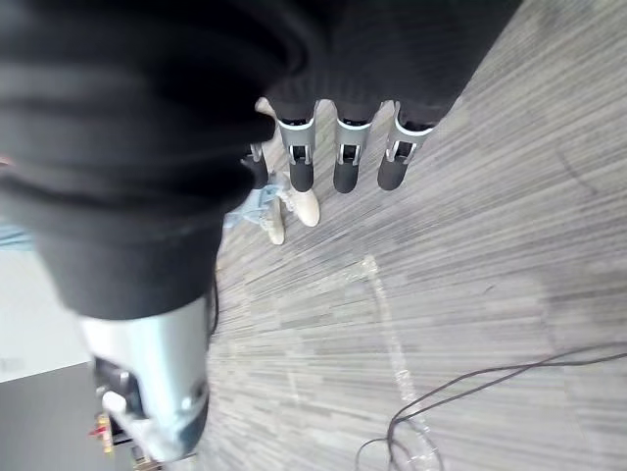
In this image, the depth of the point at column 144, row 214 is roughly 2.7 inches.
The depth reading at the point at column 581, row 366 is 9.4 inches.
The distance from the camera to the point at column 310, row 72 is 2.8 inches.
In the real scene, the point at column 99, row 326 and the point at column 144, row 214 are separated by 3.4 inches, point to point.
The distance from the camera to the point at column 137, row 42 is 1.8 inches.
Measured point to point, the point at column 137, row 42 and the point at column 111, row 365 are 5.8 inches apart.
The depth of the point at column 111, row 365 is 5.6 inches.
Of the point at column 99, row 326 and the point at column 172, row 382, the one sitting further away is the point at column 172, row 382.
